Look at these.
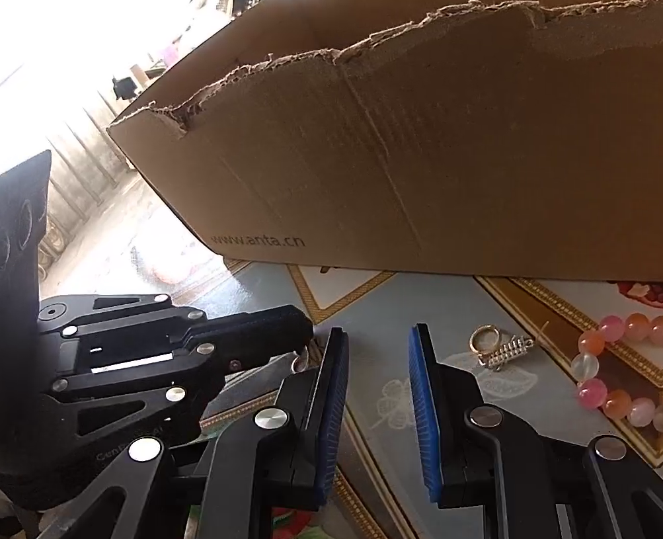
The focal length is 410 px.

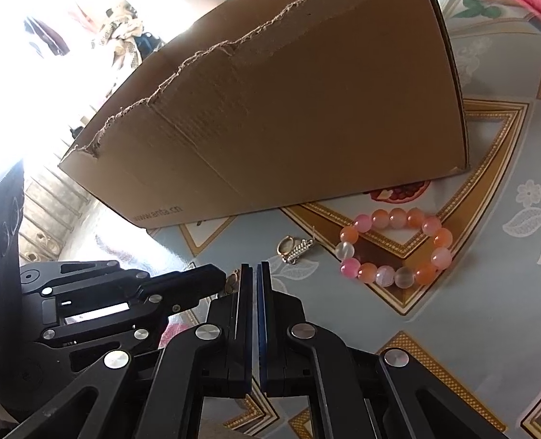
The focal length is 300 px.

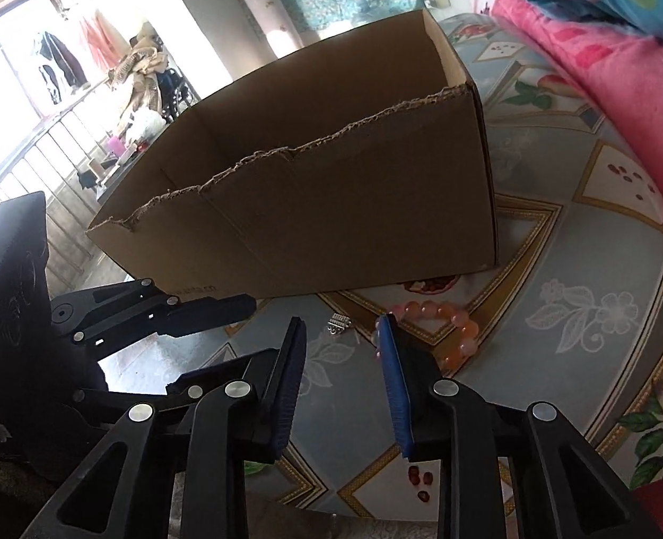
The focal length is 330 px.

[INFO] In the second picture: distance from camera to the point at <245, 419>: 128 mm
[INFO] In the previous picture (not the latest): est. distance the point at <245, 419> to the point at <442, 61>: 187 mm
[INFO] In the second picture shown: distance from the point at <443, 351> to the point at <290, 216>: 125 mm
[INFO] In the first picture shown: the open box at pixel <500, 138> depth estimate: 105 mm
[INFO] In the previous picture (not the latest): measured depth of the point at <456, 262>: 115 mm
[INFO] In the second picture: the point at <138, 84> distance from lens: 304 mm
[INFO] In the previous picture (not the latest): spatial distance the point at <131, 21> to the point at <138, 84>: 2055 mm
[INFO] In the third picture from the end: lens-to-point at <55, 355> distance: 140 mm
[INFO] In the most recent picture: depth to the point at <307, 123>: 349 mm
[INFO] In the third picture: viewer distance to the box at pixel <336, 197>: 151 mm
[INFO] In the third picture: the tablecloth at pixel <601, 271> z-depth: 125 mm
